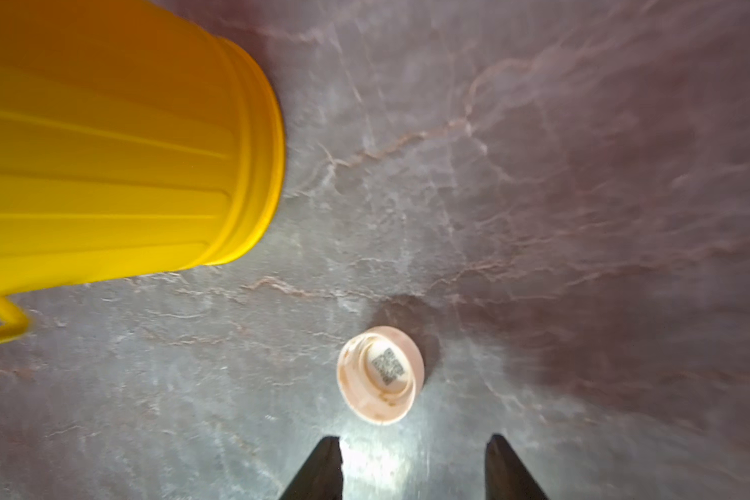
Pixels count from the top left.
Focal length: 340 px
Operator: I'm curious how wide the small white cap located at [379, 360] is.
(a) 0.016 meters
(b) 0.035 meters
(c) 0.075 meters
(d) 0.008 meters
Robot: (b) 0.035 meters
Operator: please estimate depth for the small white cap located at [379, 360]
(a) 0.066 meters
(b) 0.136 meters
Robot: (b) 0.136 meters
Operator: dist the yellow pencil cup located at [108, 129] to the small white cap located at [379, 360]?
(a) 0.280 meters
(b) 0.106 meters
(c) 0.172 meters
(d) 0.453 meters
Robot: (b) 0.106 meters
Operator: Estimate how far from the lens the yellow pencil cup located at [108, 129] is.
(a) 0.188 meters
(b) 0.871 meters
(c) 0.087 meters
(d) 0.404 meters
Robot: (c) 0.087 meters
